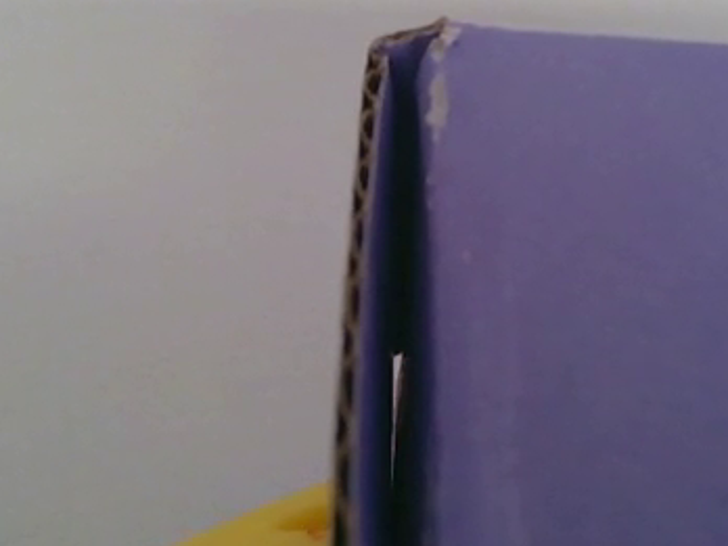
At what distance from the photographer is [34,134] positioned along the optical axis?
0.570 feet

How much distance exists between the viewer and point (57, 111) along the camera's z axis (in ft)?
0.580

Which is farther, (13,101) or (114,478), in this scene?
(13,101)

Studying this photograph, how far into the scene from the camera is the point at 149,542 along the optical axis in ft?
0.498

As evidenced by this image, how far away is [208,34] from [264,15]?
16 mm

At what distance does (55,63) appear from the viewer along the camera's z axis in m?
0.181

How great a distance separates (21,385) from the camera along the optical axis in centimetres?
15.5

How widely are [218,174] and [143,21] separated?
43 millimetres

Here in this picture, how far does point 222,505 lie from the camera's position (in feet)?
0.517

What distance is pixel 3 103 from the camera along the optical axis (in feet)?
0.571

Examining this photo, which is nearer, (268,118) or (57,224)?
(57,224)

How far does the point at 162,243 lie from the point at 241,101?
0.041 metres

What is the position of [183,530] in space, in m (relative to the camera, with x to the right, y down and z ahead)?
(-0.033, 0.047, 0.154)

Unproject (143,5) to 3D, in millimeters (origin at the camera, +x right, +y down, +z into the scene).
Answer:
(-53, -64, 193)

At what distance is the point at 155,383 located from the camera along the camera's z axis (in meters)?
0.162

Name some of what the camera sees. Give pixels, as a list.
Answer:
- doubled side wall (390, 344)

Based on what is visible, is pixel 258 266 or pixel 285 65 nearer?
pixel 258 266

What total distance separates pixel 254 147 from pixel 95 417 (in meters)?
0.068
